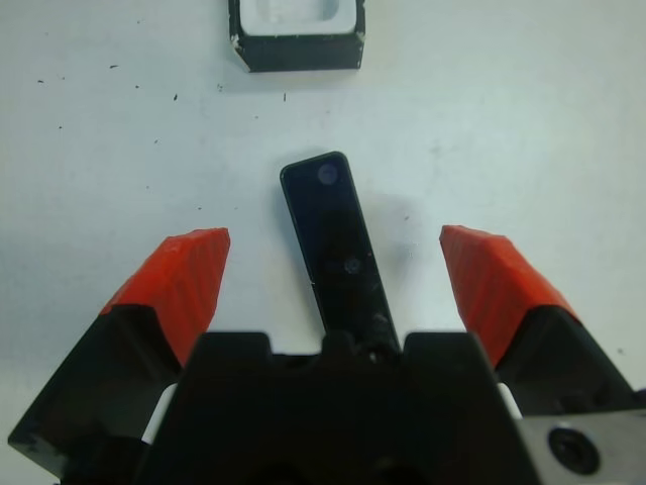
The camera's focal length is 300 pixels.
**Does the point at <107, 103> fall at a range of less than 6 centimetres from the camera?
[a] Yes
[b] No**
b

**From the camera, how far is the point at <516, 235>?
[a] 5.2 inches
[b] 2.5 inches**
a

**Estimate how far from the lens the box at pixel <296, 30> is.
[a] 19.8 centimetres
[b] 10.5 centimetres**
b

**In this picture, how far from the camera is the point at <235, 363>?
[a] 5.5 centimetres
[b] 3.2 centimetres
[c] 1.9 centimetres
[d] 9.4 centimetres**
a

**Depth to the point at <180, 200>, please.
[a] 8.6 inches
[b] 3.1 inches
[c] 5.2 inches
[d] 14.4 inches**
c

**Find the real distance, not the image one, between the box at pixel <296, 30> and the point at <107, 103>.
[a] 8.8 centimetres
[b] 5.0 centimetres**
a

